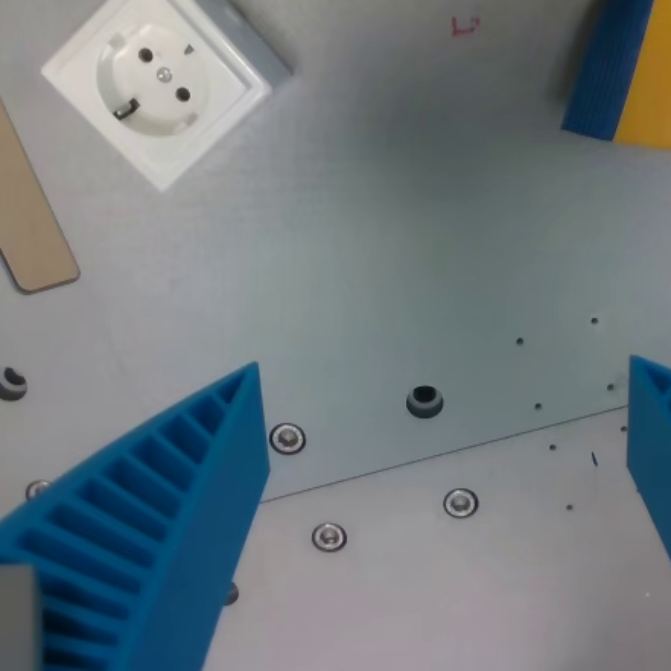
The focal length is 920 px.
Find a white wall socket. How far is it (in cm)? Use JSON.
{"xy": [166, 69], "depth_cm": 35.1}
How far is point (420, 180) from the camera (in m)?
0.412
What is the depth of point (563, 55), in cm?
39.0
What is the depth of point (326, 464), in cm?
47.2
